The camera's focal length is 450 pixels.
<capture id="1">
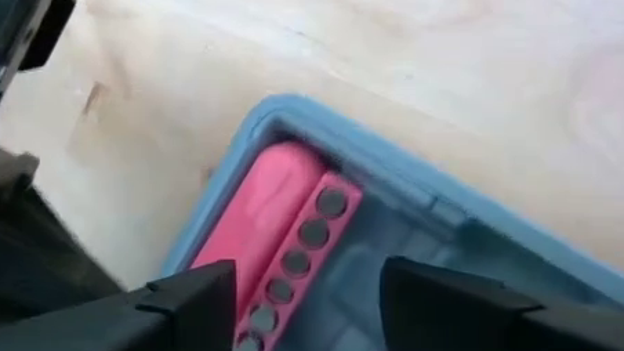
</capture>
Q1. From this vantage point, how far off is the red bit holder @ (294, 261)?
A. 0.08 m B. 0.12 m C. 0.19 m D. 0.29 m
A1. B.

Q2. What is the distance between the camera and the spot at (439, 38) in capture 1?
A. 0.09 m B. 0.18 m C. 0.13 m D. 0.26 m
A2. C.

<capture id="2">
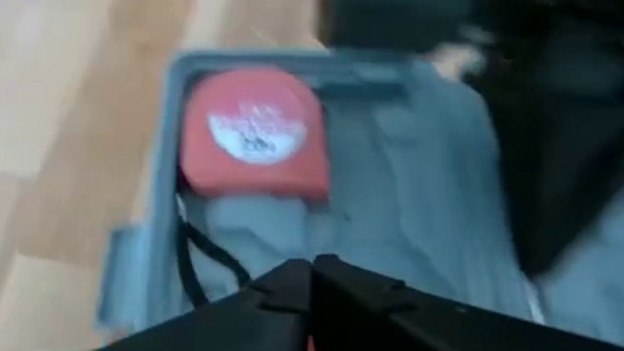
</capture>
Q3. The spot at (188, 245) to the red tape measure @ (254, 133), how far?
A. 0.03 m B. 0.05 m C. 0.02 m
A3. B.

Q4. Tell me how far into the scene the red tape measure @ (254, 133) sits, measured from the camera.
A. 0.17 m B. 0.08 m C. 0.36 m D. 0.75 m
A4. A.

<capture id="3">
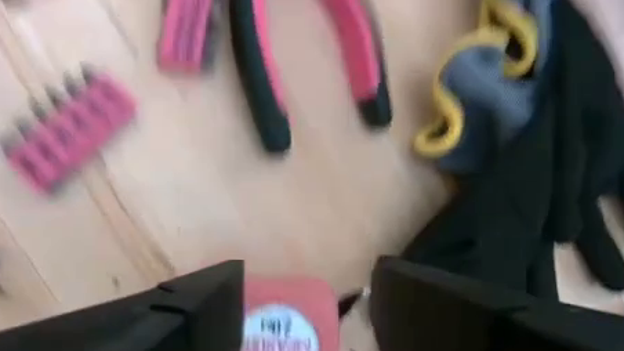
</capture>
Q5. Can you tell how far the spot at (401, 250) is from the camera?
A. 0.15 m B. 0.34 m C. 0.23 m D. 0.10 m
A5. C.

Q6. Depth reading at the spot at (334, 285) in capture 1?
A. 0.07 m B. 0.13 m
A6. B.

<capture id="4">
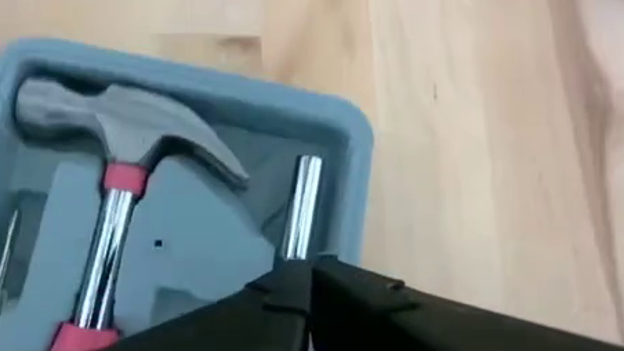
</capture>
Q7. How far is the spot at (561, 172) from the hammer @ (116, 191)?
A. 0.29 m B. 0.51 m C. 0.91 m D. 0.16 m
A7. D.

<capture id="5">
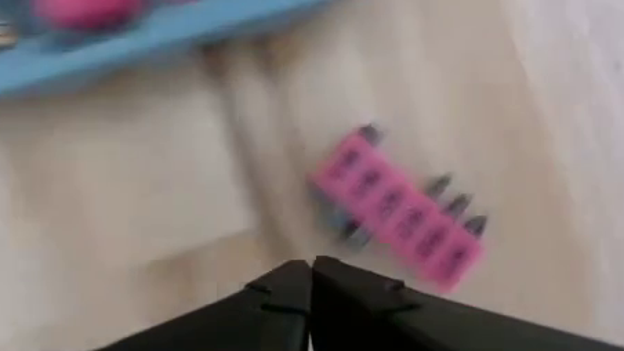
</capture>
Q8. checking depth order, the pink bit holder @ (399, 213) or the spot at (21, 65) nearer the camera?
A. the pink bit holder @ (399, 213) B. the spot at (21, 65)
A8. B.

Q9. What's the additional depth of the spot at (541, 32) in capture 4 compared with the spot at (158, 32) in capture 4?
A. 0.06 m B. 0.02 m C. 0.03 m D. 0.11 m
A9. C.

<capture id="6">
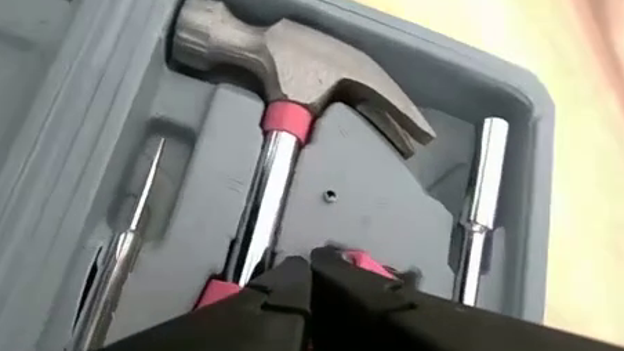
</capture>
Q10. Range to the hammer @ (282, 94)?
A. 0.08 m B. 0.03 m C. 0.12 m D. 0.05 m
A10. C.

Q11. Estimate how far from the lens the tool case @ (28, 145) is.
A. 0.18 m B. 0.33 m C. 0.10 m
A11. C.

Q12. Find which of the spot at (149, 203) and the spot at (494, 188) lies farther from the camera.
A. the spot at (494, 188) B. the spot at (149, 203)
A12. A.

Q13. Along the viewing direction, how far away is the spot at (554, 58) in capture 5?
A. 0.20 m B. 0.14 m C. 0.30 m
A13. B.

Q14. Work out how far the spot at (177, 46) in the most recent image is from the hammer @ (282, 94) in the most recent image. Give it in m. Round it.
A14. 0.03 m

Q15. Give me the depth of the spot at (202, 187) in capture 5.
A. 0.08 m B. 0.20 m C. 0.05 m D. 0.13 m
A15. D.

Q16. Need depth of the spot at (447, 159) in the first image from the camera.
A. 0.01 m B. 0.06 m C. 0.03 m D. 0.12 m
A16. D.

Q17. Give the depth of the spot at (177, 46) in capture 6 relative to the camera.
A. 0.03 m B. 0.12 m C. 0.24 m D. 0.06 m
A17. B.

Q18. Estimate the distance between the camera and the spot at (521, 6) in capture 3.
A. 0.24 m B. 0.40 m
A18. A.

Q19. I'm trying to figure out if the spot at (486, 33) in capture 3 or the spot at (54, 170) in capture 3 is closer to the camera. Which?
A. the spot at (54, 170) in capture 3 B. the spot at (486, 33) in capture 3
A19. A.

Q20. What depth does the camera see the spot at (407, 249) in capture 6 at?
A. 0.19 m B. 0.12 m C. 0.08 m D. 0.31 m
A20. B.

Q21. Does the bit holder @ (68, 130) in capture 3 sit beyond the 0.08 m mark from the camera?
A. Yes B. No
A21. A.

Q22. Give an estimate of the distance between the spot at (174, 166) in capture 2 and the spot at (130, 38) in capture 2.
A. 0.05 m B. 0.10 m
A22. B.

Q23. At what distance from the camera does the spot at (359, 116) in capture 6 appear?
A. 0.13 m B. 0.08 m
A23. A.

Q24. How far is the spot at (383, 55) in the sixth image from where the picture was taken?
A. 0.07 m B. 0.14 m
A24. B.

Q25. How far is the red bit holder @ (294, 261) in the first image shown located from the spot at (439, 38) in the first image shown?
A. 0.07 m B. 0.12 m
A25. A.

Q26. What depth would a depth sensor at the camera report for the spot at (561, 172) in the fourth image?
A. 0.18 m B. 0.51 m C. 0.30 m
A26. A.

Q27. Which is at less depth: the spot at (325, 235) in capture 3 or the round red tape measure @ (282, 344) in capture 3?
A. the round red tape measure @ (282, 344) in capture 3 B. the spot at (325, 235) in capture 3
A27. A.

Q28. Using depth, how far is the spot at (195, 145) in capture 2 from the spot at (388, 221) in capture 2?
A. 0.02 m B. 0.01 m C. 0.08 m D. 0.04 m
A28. C.

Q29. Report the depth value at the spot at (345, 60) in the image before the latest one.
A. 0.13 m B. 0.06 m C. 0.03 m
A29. A.

